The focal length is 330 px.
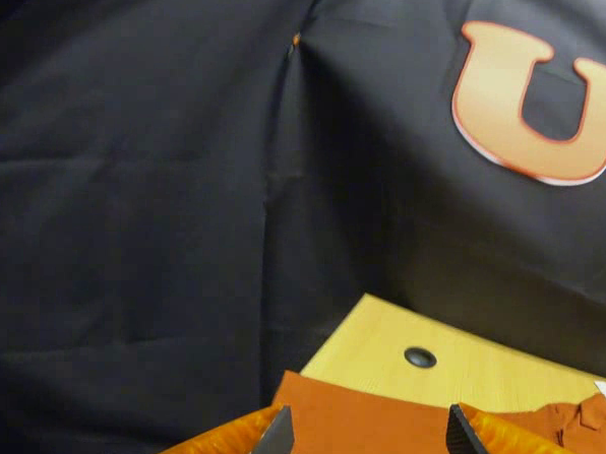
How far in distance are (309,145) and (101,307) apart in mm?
451

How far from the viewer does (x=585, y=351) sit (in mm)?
363

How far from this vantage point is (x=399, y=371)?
368 mm

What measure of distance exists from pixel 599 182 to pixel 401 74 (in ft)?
1.158

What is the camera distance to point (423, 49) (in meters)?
0.423

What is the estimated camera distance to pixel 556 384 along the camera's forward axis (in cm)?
34.1

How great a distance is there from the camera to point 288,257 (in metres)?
0.593

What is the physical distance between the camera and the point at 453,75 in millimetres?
407

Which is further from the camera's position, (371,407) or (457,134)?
(457,134)

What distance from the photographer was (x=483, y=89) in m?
0.394

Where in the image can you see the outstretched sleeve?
(361, 429)

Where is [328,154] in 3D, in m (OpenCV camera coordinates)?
(0.039, -0.140, 0.543)

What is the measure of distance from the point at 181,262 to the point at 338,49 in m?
0.479

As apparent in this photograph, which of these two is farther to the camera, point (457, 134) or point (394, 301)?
point (394, 301)

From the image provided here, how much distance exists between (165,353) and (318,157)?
46.8 cm

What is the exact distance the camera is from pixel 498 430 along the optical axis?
0.082 m

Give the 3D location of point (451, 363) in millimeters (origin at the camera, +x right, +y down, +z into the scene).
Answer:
(210, 222, 393)
